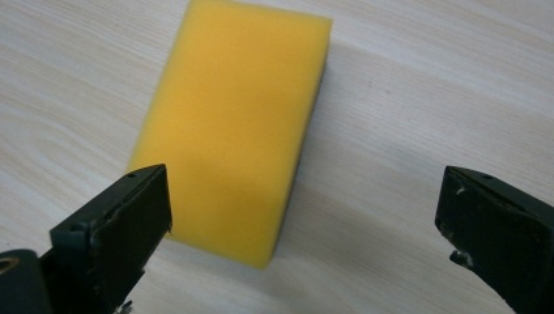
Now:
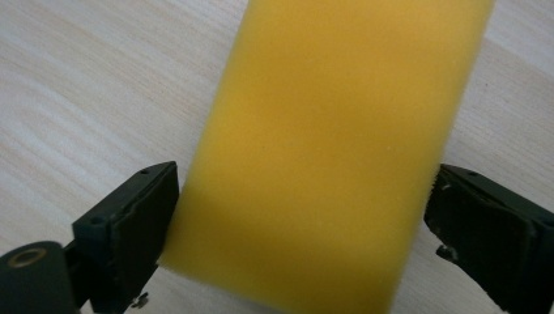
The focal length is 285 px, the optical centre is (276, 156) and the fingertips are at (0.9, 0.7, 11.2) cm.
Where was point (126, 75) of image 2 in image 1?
[109, 107]
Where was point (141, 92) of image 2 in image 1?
[120, 118]
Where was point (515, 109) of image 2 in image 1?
[395, 97]
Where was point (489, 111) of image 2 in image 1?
[375, 101]
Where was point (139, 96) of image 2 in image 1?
[119, 121]
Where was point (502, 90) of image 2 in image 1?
[383, 85]
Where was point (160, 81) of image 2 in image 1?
[132, 109]
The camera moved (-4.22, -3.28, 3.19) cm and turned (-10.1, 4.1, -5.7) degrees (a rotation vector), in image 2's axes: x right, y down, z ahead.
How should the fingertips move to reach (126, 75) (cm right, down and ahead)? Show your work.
In image 1: (109, 107)
Lens distortion: small
With the camera's turn undone = (109, 107) rotated by (10.1, -4.1, 5.7) degrees = (79, 30)
Shift in x = 79 - 126 = -47 px
Pixels from centre = 79 - 276 = -197 px
Depth = (focal length * move right - pixels from centre * move ahead) / shift = (285 * (-4.22) - (-197) * 3.19) / (-47) = (-1202.7 - (-628.43)) / (-47) = -574.27 / (-47) = 12.2 cm
Right of the camera = (x - centre x) * depth / focal length = (126 - 276) * 12.2 / 285 = -6.4 cm
Down from the camera = (y - centre y) * depth / focal length = (75 - 156) * 12.2 / 285 = -3.5 cm
Offset = (right, down, depth) - fingertips = (-6.4, -3.5, 12.2) - (0.9, 0.7, 11.2) = (-7.3, -4.2, 1.0) cm
Between the fingers? no
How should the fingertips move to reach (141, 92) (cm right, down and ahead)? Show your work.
In image 1: (120, 118)
Lens distortion: small
With the camera's turn undone = (120, 118) rotated by (10.1, -4.1, 5.7) degrees = (92, 44)
Shift in x = 92 - 141 = -49 px
Pixels from centre = 92 - 276 = -184 px
Depth = (focal length * move right - pixels from centre * move ahead) / shift = (285 * (-4.22) - (-184) * 3.19) / (-49) = (-1202.7 - (-586.96)) / (-49) = -615.74 / (-49) = 12.6 cm
Right of the camera = (x - centre x) * depth / focal length = (141 - 276) * 12.6 / 285 = -6.0 cm
Down from the camera = (y - centre y) * depth / focal length = (92 - 156) * 12.6 / 285 = -2.8 cm
Offset = (right, down, depth) - fingertips = (-6.0, -2.8, 12.6) - (0.9, 0.7, 11.2) = (-6.9, -3.5, 1.4) cm
Between the fingers? no
